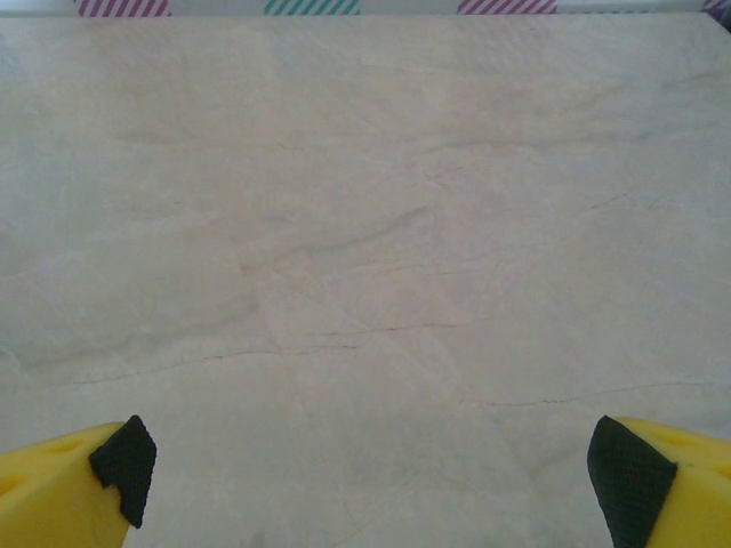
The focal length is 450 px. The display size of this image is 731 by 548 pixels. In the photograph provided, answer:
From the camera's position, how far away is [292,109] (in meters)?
0.287

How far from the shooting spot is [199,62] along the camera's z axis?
33.3 cm

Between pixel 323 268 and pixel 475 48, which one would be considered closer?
pixel 323 268

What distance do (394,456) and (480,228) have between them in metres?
0.115

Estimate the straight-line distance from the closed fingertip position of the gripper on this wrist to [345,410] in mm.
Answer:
67

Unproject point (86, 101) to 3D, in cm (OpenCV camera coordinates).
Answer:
(-18.5, -11.8, 30.1)

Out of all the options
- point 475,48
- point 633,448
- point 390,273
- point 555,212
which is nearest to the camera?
point 633,448

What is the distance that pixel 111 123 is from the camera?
28.1cm

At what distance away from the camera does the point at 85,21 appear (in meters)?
0.389

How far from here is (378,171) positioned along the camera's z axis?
24.3 cm

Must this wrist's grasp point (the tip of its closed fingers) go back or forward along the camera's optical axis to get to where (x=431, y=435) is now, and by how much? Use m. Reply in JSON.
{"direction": "forward", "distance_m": 0.059}

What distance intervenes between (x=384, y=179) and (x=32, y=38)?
343mm

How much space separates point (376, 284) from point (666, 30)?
342 mm

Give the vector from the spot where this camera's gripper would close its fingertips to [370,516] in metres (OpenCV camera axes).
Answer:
(0.002, 0.039, 0.043)

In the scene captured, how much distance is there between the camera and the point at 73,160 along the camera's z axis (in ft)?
0.845

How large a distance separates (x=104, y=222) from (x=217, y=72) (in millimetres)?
157

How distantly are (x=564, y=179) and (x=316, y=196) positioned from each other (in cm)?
13.1

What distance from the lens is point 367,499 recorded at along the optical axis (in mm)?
139

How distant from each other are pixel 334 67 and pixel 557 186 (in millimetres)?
183

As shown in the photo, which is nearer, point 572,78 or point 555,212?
point 555,212

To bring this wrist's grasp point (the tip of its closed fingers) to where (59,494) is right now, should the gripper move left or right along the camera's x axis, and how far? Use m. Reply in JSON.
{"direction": "left", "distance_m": 0.048}

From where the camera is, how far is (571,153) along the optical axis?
0.821ft

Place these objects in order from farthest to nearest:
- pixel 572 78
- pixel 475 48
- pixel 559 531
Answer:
pixel 475 48
pixel 572 78
pixel 559 531

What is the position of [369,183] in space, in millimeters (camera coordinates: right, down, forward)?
(5, -49, 238)

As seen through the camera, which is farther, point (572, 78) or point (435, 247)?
point (572, 78)

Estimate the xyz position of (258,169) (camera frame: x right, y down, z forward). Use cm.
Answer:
(-5.6, -5.8, 24.7)

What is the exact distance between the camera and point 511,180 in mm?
236
